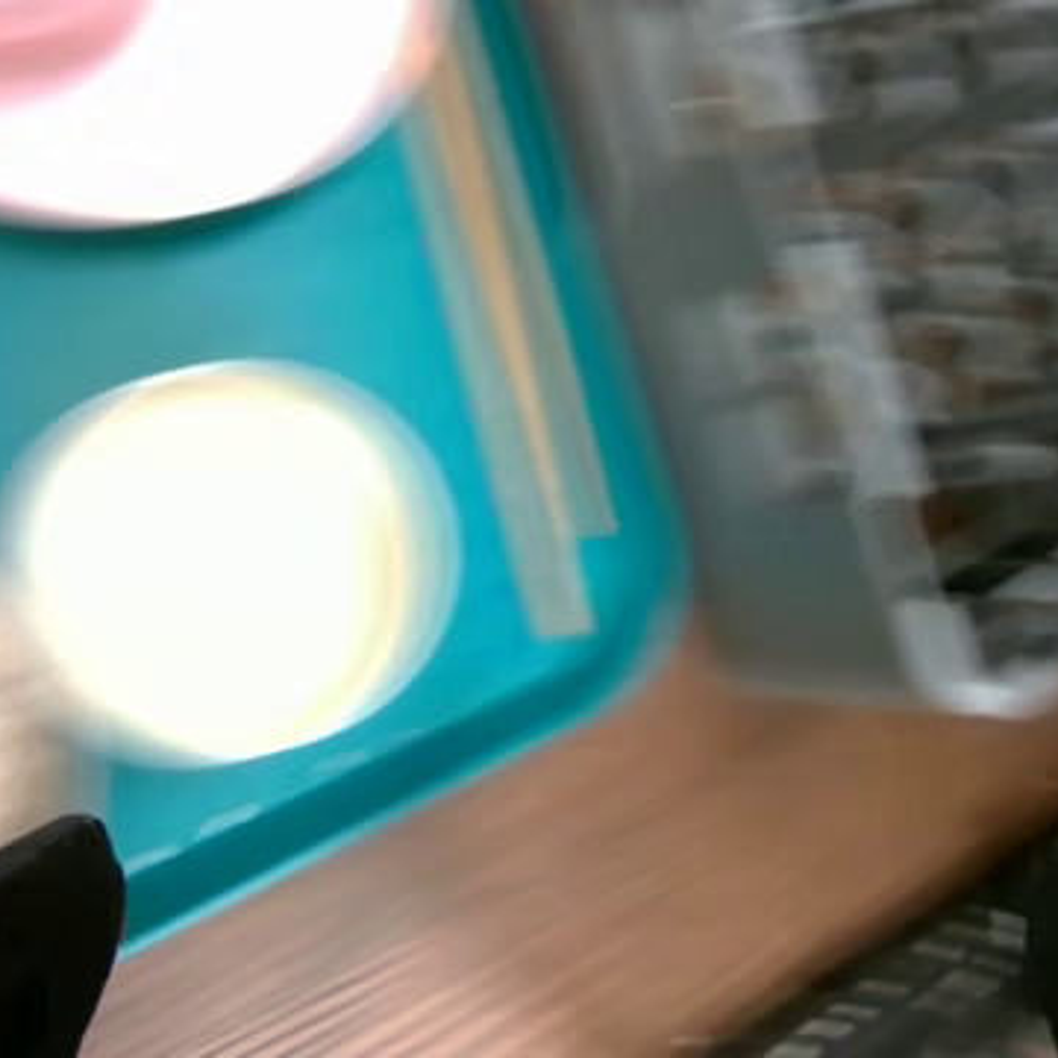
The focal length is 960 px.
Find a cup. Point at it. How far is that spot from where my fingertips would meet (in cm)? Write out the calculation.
Where the fingertips would meet: pixel (569, 870), depth ≈ 9.5 cm
Cup: pixel (224, 559), depth ≈ 26.2 cm
Ahead = object depth - fingertip depth = 26.2 - 9.5 = 16.7 cm
Right of the fingertips ≈ -9.6 cm
Down from the fingertips ≈ -2.6 cm
Total distance = √(ahead² + right² + down²) = √(16.7² + (-9.6)² + (-2.6)²) = 19.4 cm
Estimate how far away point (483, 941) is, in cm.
29.3
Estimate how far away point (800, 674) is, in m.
0.296
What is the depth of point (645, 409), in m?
0.308
